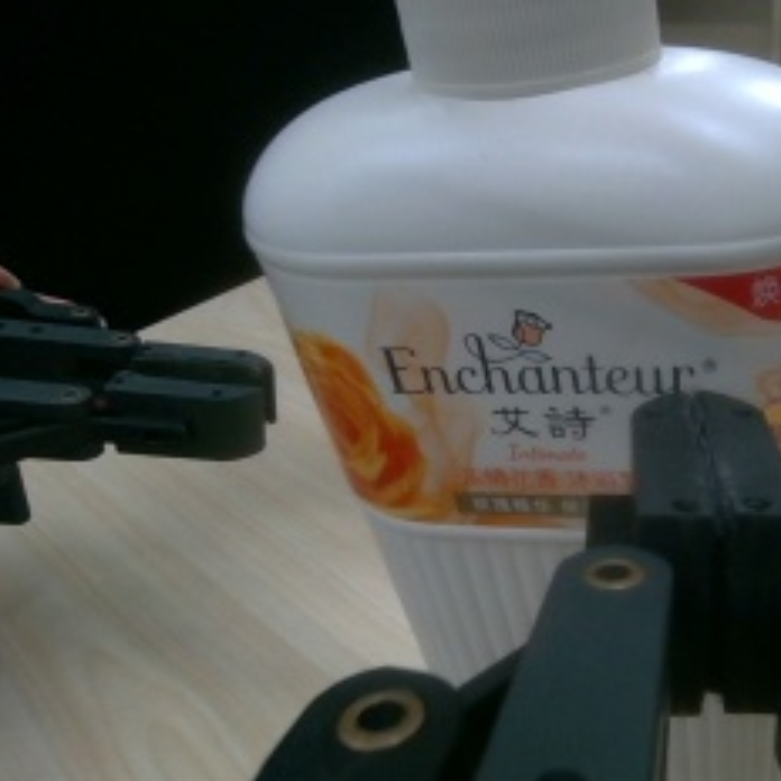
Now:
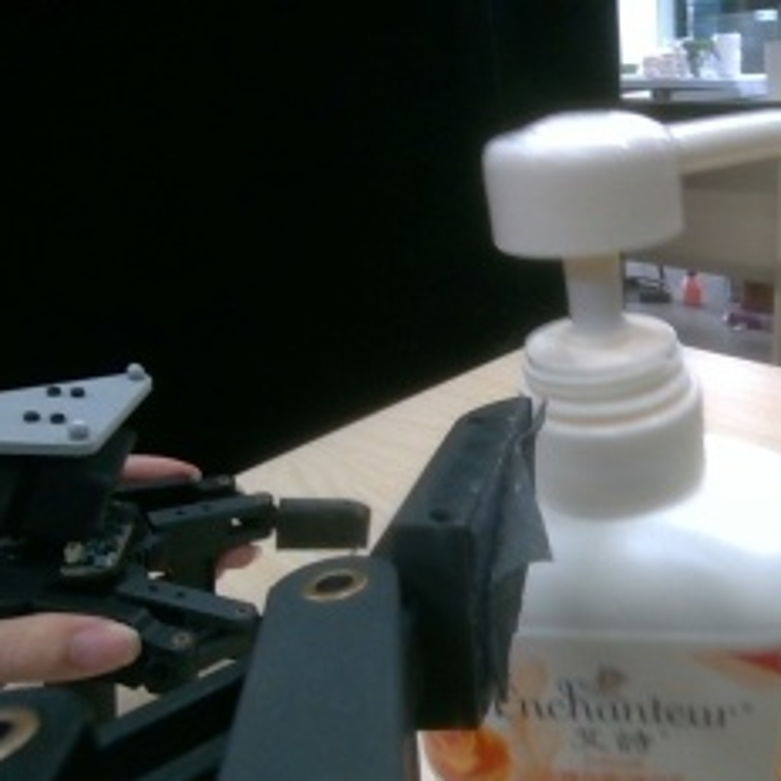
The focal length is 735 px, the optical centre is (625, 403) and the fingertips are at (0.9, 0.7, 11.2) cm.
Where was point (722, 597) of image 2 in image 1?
[665, 189]
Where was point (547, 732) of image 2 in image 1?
[460, 413]
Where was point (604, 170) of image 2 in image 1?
out of view
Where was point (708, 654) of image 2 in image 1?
[653, 282]
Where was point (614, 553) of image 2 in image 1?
[517, 138]
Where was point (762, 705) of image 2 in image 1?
[728, 360]
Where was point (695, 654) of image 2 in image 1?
[635, 283]
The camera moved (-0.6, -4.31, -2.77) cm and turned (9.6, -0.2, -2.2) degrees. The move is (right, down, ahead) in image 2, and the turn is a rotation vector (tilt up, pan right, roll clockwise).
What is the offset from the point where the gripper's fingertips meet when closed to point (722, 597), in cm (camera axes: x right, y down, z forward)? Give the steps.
In image 1: (665, 189)
Lens distortion: small
Without the rotation = (665, 189) rotated by (-9.6, 0.2, 2.2) degrees = (672, 319)
Shift in y = 319 − 597 = -278 px
Pixels from centre = 319 − 403 = -84 px
Depth = (focal length × move down − pixels from centre × move ahead) / shift = (735 × (-4.31) − (-84) × (-2.77)) / (-278) = (-3167.85 − 232.68) / (-278) = -3400.53 / (-278) = 12.2 cm
Right of the camera = (x − centre x) × depth / focal length = (722 − 625) × 12.2 / 735 = 1.6 cm
Down from the camera = (y − centre y) × depth / focal length = (597 − 403) × 12.2 / 735 = 3.2 cm
From the fingertips = (right, down, depth) − fingertips = (1.6, 3.2, 12.2) − (0.9, 0.7, 11.2) = (0.7, 2.5, 1.0) cm
Between the fingers? no
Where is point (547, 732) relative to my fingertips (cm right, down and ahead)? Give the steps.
In image 1: (460, 413)
Lens distortion: small
Without the rotation = (460, 413) rotated by (-9.6, 0.2, 2.2) degrees = (457, 531)
Shift in y = 531 − 732 = -201 px
Pixels from centre = 531 − 403 = 128 px
Depth = (focal length × move down − pixels from centre × move ahead) / shift = (735 × (-4.31) − 128 × (-2.77)) / (-201) = (-3167.85 − (-354.56)) / (-201) = -2813.29 / (-201) = 14.0 cm
Right of the camera = (x − centre x) × depth / focal length = (547 − 625) × 14.0 / 735 = -1.5 cm
Down from the camera = (y − centre y) × depth / focal length = (732 − 403) × 14.0 / 735 = 6.3 cm
From the fingertips = (right, down, depth) − fingertips = (-1.5, 6.3, 14.0) − (0.9, 0.7, 11.2) = (-2.4, 5.6, 2.8) cm
Between the fingers? no
